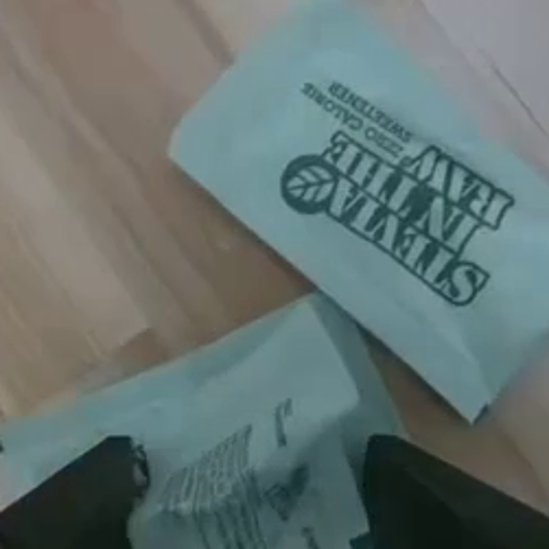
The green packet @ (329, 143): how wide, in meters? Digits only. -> 0.033
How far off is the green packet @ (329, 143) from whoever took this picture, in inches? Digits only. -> 4.2
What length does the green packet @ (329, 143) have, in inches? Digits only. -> 2.5
